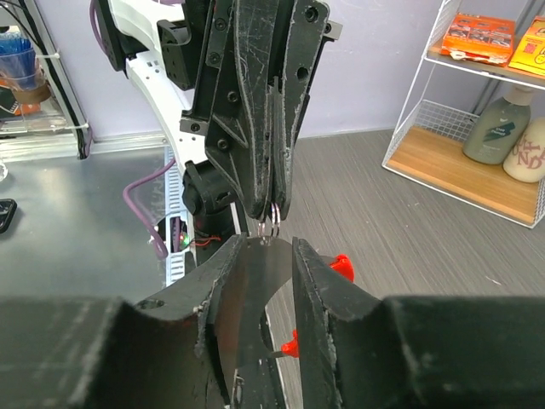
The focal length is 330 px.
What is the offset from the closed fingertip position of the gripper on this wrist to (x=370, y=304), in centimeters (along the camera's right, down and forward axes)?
(2.4, 0.4, -7.5)

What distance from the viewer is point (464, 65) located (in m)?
0.522

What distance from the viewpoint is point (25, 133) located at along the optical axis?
0.763 meters

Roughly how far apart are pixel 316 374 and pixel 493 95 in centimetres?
102.1

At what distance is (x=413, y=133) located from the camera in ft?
2.603

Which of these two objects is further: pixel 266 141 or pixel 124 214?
pixel 124 214

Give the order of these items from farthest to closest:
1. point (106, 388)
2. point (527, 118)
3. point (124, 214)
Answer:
point (527, 118)
point (124, 214)
point (106, 388)

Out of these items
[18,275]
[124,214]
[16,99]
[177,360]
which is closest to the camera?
[177,360]

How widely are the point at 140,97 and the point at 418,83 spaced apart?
0.654m

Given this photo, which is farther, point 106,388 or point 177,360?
point 177,360

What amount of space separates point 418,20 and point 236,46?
71.3 cm

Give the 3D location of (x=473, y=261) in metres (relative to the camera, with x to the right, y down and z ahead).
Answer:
(0.336, 0.096, 0.558)

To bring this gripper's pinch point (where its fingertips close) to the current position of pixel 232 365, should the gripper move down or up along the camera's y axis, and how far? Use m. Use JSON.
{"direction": "down", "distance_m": 0.032}

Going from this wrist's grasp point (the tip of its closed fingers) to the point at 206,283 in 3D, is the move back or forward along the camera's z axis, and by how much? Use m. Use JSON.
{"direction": "back", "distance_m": 0.060}

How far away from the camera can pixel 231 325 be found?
99mm

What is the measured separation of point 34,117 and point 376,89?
32.66 inches

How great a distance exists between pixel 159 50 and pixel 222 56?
20.1cm

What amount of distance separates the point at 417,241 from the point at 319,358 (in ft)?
1.884

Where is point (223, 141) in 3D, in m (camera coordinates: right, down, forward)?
(-0.031, -0.039, 0.207)

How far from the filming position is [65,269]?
1.683 ft

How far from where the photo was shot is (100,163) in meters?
0.690

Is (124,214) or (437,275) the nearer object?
(437,275)

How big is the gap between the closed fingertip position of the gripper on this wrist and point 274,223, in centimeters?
1.3

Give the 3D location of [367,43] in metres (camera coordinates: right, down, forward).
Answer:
(0.206, -0.353, 0.727)

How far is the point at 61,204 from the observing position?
607mm

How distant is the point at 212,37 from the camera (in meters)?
0.184

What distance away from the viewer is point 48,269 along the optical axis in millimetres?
512
